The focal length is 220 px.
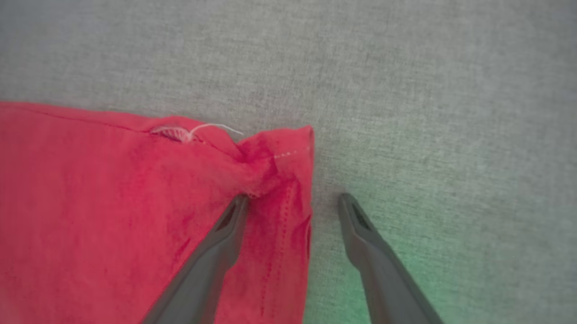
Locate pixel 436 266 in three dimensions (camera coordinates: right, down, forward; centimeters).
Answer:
(6.5, 4.6, 9.5)

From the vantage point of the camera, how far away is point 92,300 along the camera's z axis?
0.331 ft

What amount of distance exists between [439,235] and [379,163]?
0.040 metres

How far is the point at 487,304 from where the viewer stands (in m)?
0.092

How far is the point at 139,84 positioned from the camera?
118 millimetres

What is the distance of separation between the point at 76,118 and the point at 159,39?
2.43 inches

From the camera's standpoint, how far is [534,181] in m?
0.094

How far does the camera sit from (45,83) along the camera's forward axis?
4.96 inches

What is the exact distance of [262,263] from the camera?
97 mm

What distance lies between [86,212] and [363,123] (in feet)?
0.463

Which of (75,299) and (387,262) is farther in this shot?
(75,299)

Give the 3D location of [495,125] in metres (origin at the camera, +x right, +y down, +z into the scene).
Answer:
(0.094, -0.016, 0.098)

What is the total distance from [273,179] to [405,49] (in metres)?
0.089

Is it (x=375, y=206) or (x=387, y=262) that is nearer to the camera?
(x=387, y=262)

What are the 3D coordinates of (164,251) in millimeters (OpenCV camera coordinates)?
(-56, 42, 101)

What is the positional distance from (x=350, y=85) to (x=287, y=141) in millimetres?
42

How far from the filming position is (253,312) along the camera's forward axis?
9.5 cm

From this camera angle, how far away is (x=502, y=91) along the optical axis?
3.92 inches

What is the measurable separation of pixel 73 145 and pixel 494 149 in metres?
0.206

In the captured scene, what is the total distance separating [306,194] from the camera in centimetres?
9.7
